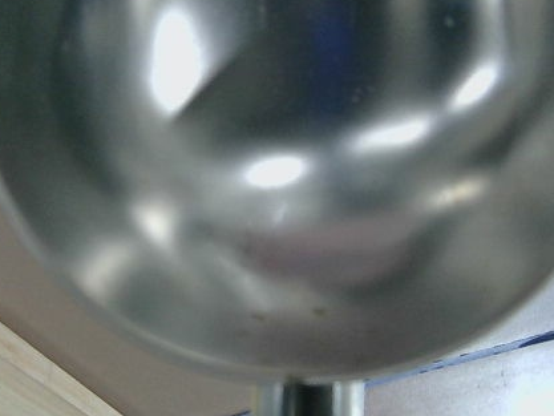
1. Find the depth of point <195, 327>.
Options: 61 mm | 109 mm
109 mm
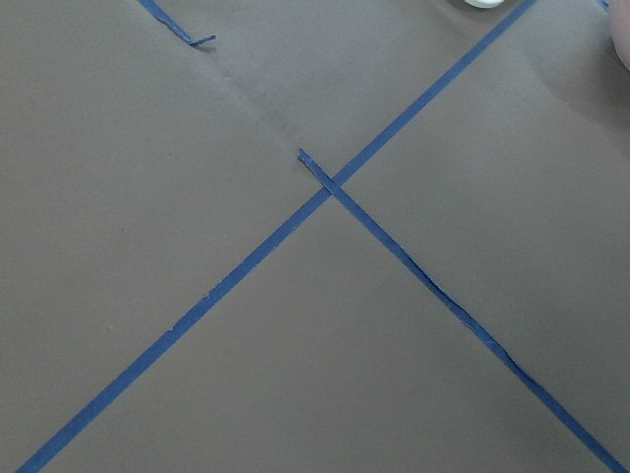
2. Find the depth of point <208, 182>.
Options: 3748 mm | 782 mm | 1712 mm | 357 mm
357 mm
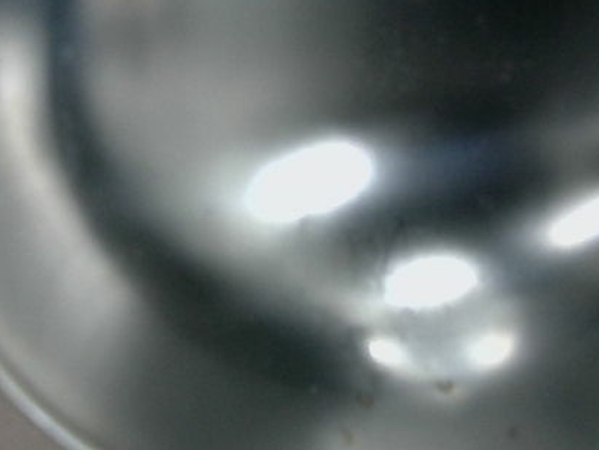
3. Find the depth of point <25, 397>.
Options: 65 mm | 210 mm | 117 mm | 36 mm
117 mm
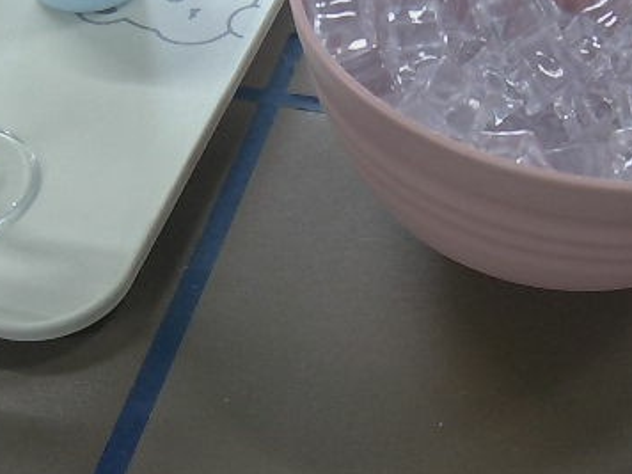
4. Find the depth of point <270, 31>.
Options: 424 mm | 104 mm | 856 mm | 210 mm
424 mm
